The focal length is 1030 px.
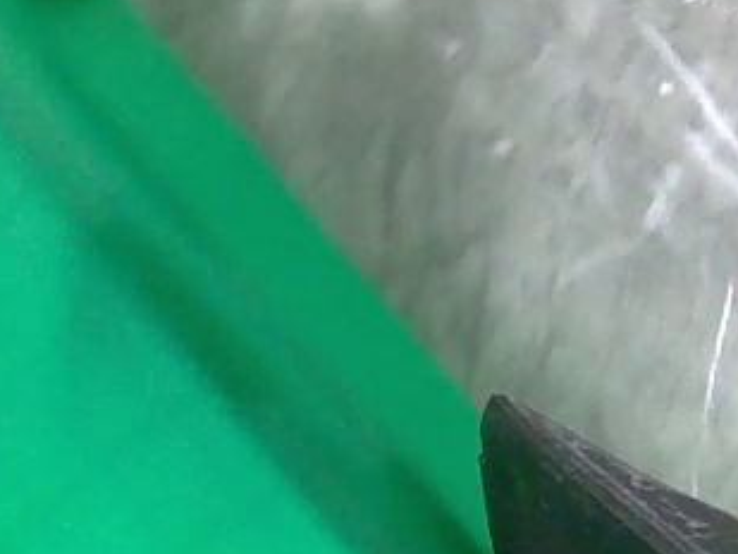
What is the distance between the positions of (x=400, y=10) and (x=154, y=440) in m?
0.116

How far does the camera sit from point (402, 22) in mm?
216

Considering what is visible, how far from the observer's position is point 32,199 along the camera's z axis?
9.23 inches

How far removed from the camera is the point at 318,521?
246mm

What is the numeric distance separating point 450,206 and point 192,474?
90 mm

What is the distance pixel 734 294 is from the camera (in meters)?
0.218

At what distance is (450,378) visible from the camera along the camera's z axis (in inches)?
9.21

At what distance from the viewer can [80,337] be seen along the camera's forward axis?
9.59 inches

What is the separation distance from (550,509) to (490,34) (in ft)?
0.392

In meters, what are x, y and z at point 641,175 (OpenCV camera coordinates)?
(0.053, -0.020, 0.215)

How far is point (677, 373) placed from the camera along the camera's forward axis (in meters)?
0.225

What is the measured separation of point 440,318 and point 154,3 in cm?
9.4

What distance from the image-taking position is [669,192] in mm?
215

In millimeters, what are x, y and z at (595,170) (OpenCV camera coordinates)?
(45, -21, 217)

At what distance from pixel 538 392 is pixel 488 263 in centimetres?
3.1

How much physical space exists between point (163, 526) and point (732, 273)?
0.144m

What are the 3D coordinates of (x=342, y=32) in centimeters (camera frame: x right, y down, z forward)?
(-0.6, -5.1, 21.9)

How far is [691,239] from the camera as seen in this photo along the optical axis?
21.7 centimetres
